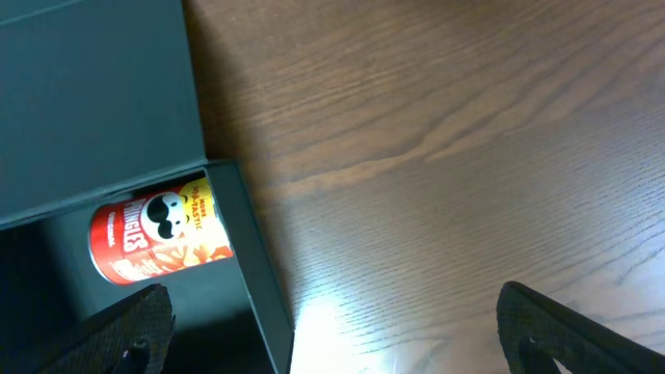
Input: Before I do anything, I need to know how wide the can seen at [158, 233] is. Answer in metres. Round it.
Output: about 0.06 metres
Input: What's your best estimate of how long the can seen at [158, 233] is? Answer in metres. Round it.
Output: about 0.10 metres
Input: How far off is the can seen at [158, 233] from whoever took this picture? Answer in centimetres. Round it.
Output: about 24 centimetres
